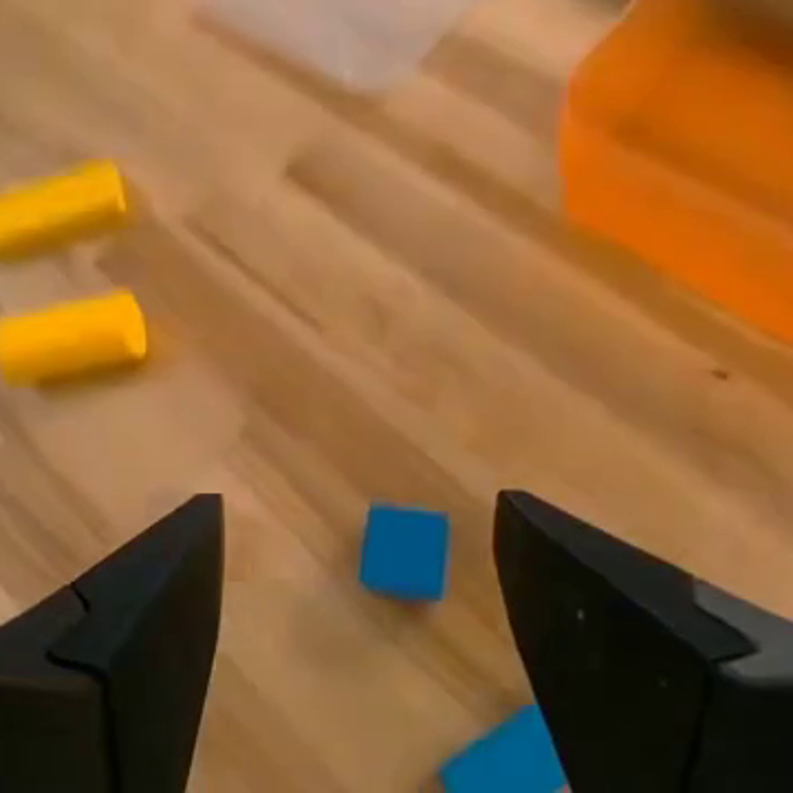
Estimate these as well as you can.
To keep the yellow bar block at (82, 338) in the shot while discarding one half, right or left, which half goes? Right
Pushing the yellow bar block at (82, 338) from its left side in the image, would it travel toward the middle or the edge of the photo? The middle
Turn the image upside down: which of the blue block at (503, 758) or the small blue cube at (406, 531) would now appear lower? The small blue cube
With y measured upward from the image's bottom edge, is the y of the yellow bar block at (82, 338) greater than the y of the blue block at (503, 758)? Yes
